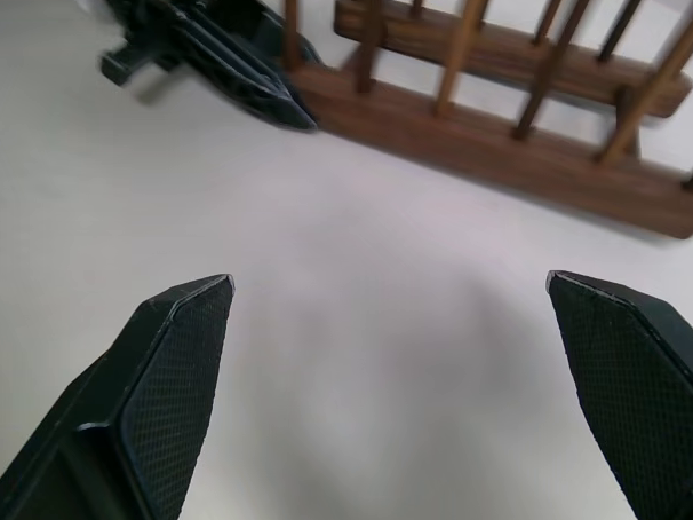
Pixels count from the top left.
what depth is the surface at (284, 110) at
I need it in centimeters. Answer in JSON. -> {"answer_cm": 21.0}
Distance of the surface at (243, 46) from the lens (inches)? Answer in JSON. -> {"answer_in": 8.1}
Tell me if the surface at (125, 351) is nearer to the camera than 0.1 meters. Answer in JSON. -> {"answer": true}
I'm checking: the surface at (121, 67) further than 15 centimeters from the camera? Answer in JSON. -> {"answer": true}
